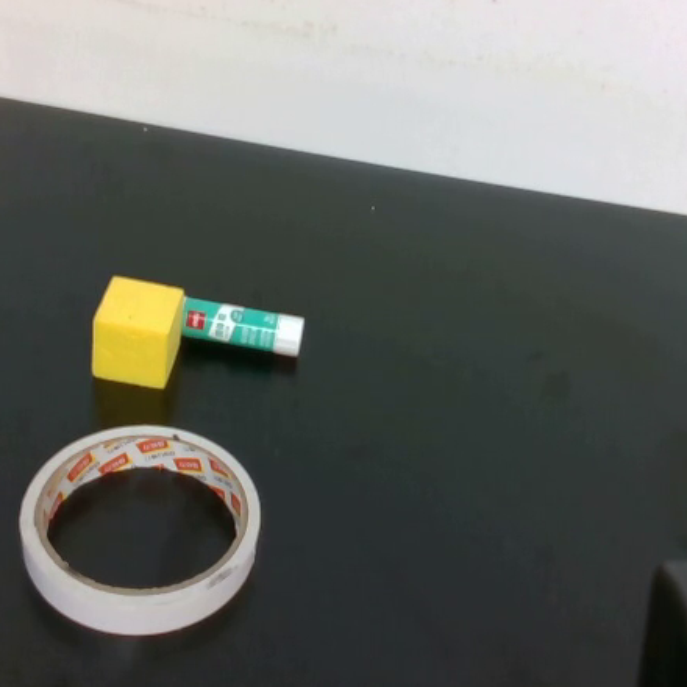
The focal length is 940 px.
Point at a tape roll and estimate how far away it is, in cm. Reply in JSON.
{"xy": [106, 608], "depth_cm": 34.5}
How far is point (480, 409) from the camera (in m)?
0.481
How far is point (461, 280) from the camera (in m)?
0.564
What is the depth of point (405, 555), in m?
0.402
